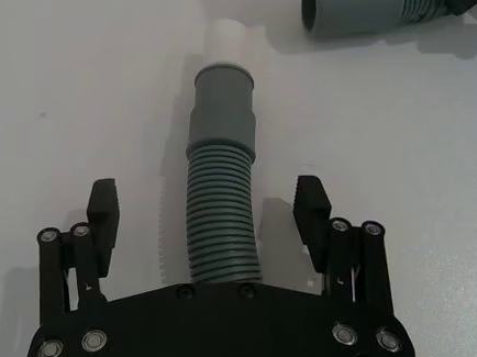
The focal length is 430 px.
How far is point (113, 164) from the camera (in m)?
0.147
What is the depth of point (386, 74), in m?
0.178
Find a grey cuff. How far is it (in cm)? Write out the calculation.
Pixel: (221, 113)
Edge pixels: (193, 108), (253, 112)
Size in pixels = sqrt((253 - 193)^2 + (112 - 108)^2) = 60 px
True size ≈ 2.0 cm
Depth = focal length * true size / size in pixels = 430 * 2.0 / 60 = 14.3 cm
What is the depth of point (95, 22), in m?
0.181
